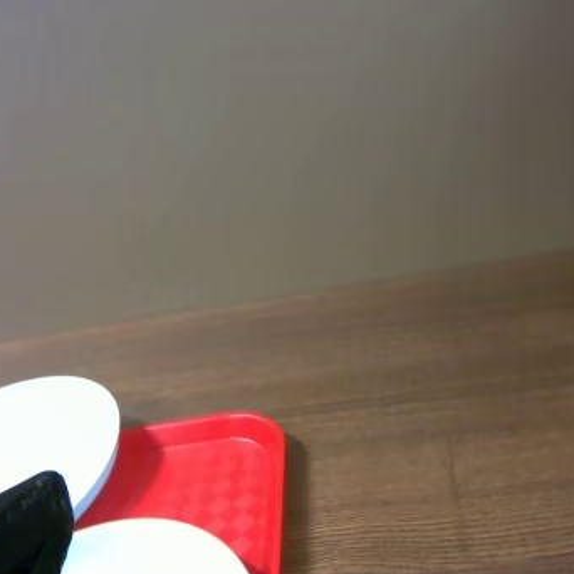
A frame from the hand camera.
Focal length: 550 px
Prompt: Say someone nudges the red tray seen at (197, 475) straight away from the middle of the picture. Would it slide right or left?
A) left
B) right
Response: A

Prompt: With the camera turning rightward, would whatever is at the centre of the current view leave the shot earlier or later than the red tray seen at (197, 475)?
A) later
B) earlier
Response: A

